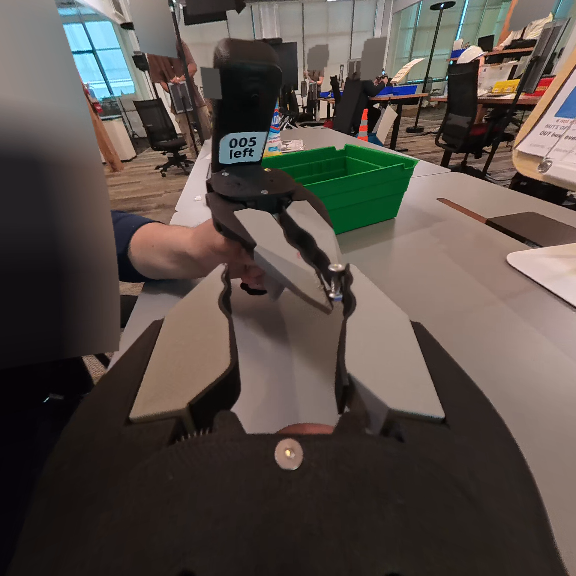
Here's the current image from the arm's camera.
(1) If I drew a straight line from the green bin @ (x=358, y=187) to the surface at (x=147, y=189), how long would it be?
Solution: approximately 396.4 centimetres
(2) how far apart the surface at (x=217, y=333) and the surface at (x=540, y=136)
Solution: approximately 41.2 centimetres
(3) i need the depth for the green bin @ (x=358, y=187)
Solution: approximately 38.3 centimetres
